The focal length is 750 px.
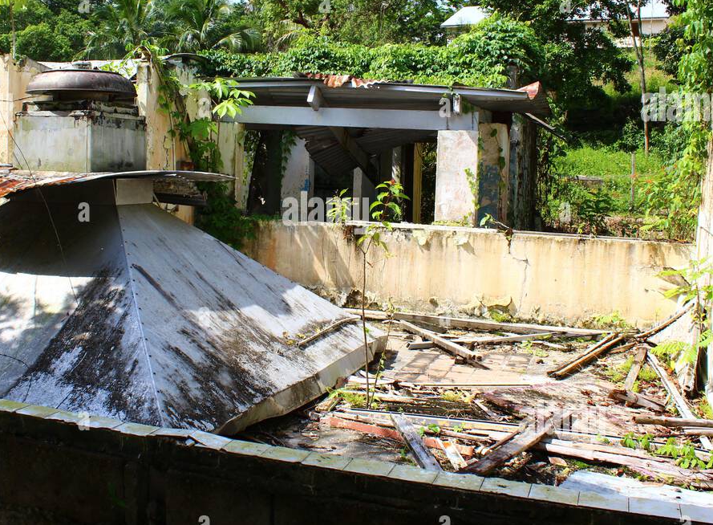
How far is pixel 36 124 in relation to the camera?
30.1ft

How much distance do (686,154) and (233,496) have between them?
8.05 meters

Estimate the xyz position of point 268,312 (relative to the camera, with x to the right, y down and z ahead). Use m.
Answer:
(-1.04, 0.59, 8.87)

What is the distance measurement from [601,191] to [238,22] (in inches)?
724

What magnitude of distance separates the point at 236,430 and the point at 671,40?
78.5 feet

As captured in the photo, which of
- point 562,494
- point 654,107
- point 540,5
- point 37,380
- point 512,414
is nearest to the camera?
point 562,494

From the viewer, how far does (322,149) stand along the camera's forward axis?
16.2 meters

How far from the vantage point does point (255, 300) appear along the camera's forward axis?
29.4 feet

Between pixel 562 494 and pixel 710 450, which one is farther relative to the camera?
pixel 710 450

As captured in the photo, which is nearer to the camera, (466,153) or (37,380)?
(37,380)

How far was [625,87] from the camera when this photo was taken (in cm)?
2685

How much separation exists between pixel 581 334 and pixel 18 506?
9.37 meters

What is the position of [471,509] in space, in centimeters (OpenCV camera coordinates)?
(43, 91, 282)

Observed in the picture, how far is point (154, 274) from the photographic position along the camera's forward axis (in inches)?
310

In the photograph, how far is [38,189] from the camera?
8232mm

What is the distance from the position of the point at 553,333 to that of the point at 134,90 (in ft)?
22.9

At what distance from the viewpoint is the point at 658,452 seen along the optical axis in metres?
6.82

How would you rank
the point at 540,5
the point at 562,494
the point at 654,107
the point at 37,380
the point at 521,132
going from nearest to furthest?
the point at 562,494 → the point at 37,380 → the point at 654,107 → the point at 521,132 → the point at 540,5

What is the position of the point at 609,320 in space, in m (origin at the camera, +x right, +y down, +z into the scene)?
(3.79, 0.87, 11.49)

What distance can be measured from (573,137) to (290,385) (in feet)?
80.1

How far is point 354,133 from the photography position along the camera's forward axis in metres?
17.0

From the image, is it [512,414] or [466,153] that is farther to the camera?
[466,153]

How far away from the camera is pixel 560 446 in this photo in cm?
683
